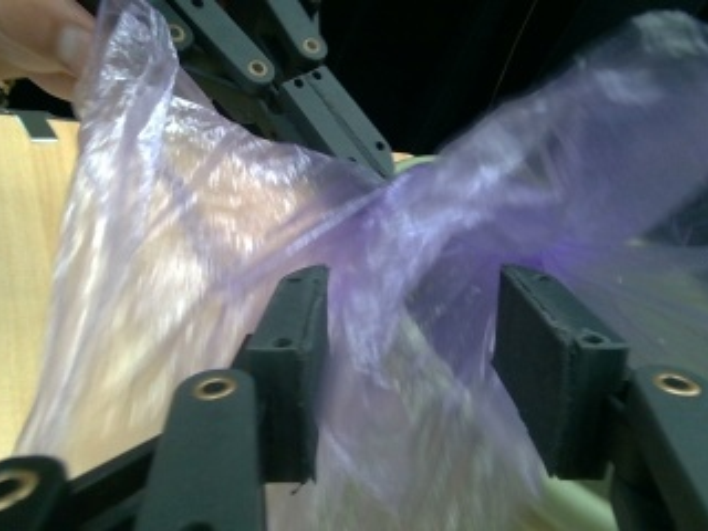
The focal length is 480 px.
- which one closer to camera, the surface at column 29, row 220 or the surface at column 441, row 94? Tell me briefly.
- Closer: the surface at column 29, row 220
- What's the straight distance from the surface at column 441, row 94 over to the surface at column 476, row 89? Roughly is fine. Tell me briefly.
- Around 0.1 m.
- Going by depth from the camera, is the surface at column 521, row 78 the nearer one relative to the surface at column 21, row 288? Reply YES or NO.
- NO
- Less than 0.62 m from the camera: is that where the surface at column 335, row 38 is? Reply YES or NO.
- NO
